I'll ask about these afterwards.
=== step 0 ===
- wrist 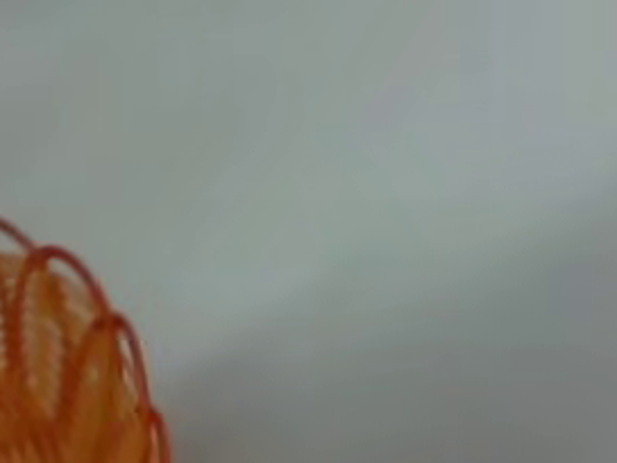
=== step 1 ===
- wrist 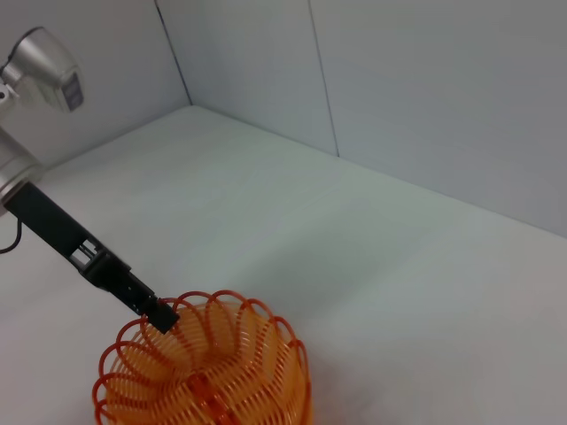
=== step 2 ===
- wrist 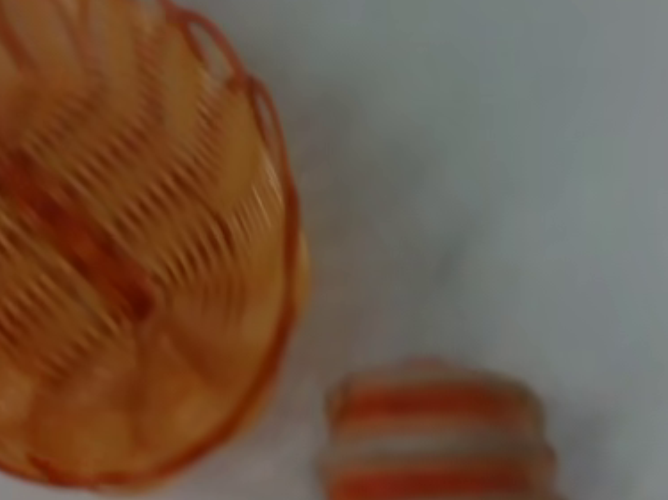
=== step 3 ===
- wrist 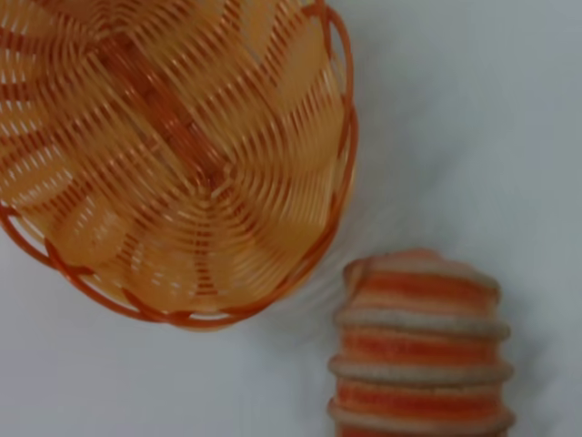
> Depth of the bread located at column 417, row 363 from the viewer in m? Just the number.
0.173
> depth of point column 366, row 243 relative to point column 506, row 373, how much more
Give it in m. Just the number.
0.035
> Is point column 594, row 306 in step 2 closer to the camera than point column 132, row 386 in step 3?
no
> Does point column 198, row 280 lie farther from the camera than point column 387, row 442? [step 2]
yes
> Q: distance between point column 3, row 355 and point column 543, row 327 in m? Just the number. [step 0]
0.162
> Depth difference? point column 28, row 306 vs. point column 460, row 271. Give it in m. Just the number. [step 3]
0.036
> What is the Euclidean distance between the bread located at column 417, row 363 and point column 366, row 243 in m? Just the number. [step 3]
0.056
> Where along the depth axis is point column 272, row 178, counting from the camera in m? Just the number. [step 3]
0.207
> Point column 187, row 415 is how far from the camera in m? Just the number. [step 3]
0.208
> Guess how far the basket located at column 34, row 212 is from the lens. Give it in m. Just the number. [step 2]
0.319
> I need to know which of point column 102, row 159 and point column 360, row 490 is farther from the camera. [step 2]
point column 102, row 159
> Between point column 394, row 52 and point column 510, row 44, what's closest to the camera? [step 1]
point column 510, row 44
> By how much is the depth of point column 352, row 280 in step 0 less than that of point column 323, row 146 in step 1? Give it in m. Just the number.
0.208
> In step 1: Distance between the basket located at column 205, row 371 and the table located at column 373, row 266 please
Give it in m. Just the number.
0.172
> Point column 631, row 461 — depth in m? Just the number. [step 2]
0.279
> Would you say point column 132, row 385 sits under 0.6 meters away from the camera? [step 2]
yes
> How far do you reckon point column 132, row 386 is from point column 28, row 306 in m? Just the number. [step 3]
0.053
